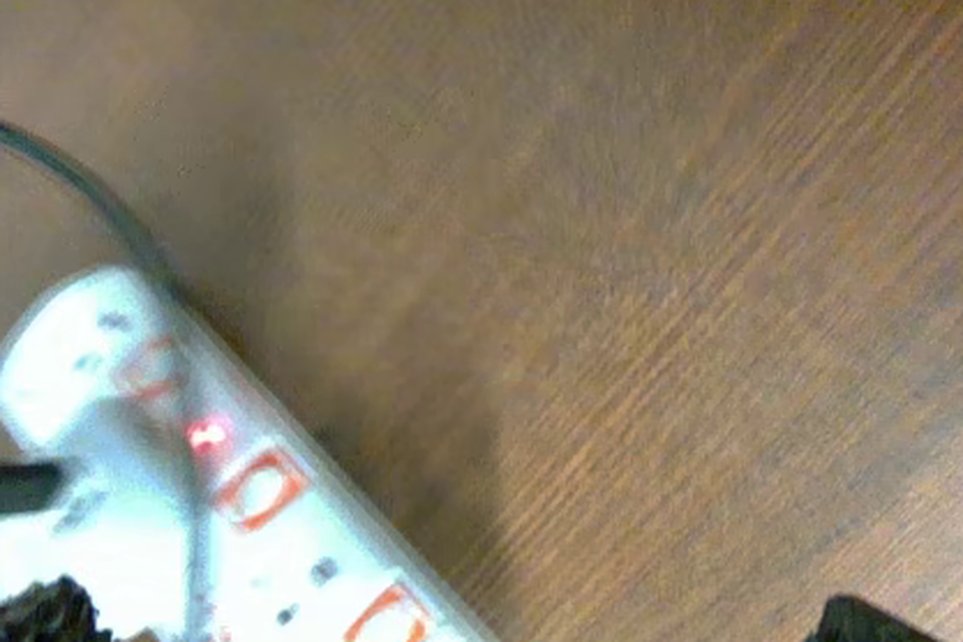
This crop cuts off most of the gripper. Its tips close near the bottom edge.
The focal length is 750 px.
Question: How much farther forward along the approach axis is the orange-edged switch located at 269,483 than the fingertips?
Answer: approximately 107 millimeters

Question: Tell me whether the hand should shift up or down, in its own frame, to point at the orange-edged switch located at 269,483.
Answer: down

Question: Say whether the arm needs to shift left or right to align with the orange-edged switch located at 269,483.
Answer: left

